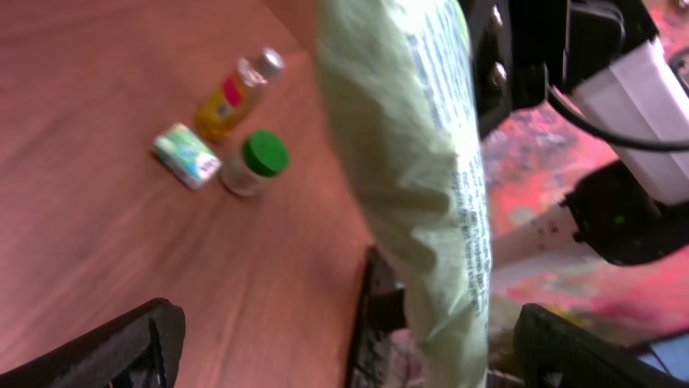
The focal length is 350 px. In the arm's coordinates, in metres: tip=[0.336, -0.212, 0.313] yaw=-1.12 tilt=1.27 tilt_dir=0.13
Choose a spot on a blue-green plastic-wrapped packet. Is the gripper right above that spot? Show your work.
Blue-green plastic-wrapped packet: at (395, 85)
Spot straight below the gripper: below the picture
Offset right in the picture: about -0.026 m
Offset up in the picture: about 0.037 m
Picture right, in the arm's axes = (cos(yaw), sin(yaw)) = (cos(-1.12), sin(-1.12)) = (0.436, -0.900)
Picture up, in the arm's axes = (-sin(yaw), cos(yaw)) = (0.900, 0.436)
Move = offset right * picture right + offset up * picture up = -0.026 * (0.436, -0.900) + 0.037 * (0.900, 0.436) = (0.022, 0.040) m
Goal = tip + move = (0.336, -0.212) + (0.022, 0.040) = (0.358, -0.172) m
Length of the move = sqrt(0.022^2 + 0.040^2) = 0.046 m
Lined up (within 0.02 m)? 0.046 >= 0.02, so no
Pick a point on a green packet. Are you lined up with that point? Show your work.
Green packet: at (183, 152)
Spot straight below the gripper: below the picture
Offset right in the picture: about 0.010 m
Offset up in the picture: about 0.282 m
Picture right, in the arm's axes = (cos(yaw), sin(yaw)) = (cos(-1.12), sin(-1.12)) = (0.436, -0.900)
Picture up, in the arm's axes = (-sin(yaw), cos(yaw)) = (0.900, 0.436)
Move = offset right * picture right + offset up * picture up = 0.010 * (0.436, -0.900) + 0.282 * (0.900, 0.436) = (0.258, 0.114) m
Goal = tip + move = (0.336, -0.212) + (0.258, 0.114) = (0.594, -0.098) m
Length of the move = sqrt(0.258^2 + 0.114^2) = 0.282 m
Lined up (within 0.02 m)? 0.282 >= 0.02, so no
